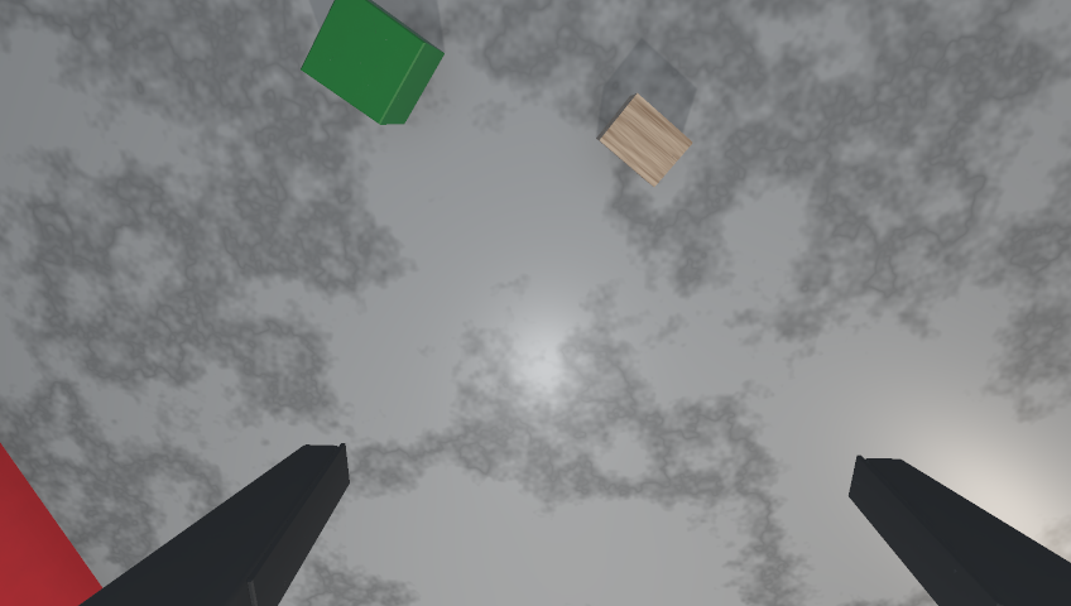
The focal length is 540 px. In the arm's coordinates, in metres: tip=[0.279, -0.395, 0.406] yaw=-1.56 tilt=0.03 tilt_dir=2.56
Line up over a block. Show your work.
Block: pixel (644, 139)
Going straight down, the gripper lands at: (572, 216)
Offset right in the image ≈ 0.043 m
Offset up in the image ≈ 0.057 m
Image right, in the arm's axes = (cos(yaw), sin(yaw)) = (cos(-1.56), sin(-1.56)) = (0.011, -1.000)
Image up, in the arm's axes = (-sin(yaw), cos(yaw)) = (1.000, 0.011)
Move = offset right * image right + offset up * image up = 0.043 * (0.011, -1.000) + 0.057 * (1.000, 0.011) = (0.057, -0.042) m
Target = tip + move = (0.279, -0.395) + (0.057, -0.042) = (0.336, -0.437) m
Distance to move = sqrt(0.057^2 + (-0.042)^2) = 0.071 m
Lined up before moving (within 0.02 m)? 0.071 >= 0.02, so no
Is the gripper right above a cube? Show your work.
Cube: pixel (371, 61)
Going straight down, the gripper lands at: (572, 216)
Offset right in the image ≈ -0.125 m
Offset up in the image ≈ 0.100 m
Image right, in the arm's axes = (cos(yaw), sin(yaw)) = (cos(-1.56), sin(-1.56)) = (0.011, -1.000)
Image up, in the arm's axes = (-sin(yaw), cos(yaw)) = (1.000, 0.011)
Move = offset right * image right + offset up * image up = -0.125 * (0.011, -1.000) + 0.100 * (1.000, 0.011) = (0.099, 0.126) m
Target = tip + move = (0.279, -0.395) + (0.099, 0.126) = (0.378, -0.269) m
Distance to move = sqrt(0.099^2 + 0.126^2) = 0.160 m
Lined up (within 0.02 m)? 0.160 >= 0.02, so no
